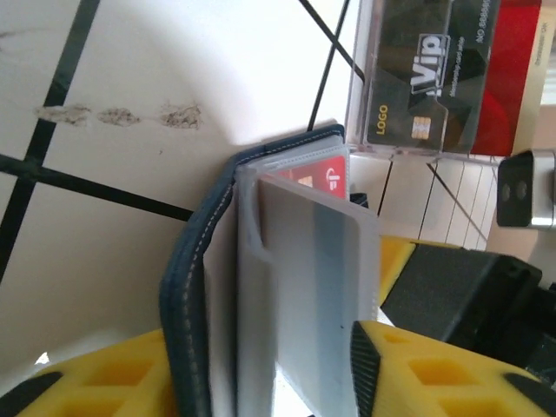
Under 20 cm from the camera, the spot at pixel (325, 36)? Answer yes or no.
Yes
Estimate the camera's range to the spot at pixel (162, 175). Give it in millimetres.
108 mm
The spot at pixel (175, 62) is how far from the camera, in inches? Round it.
4 in
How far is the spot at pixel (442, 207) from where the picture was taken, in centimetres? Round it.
36 cm
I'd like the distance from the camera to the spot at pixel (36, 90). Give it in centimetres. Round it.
8 cm
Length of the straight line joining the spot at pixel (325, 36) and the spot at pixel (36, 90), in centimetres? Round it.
12 cm
